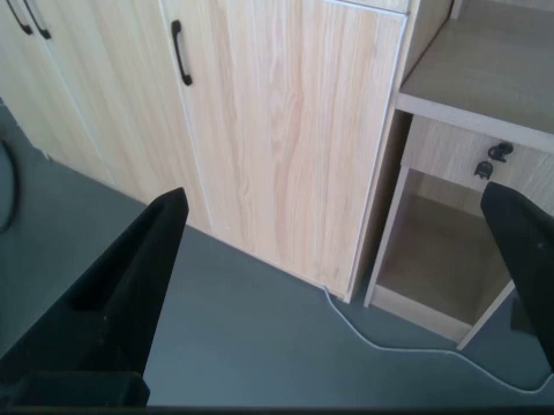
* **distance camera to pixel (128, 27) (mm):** 778
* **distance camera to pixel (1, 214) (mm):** 1276
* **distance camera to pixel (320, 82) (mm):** 640
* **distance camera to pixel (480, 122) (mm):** 553
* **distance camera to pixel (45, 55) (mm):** 987
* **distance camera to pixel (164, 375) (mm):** 966
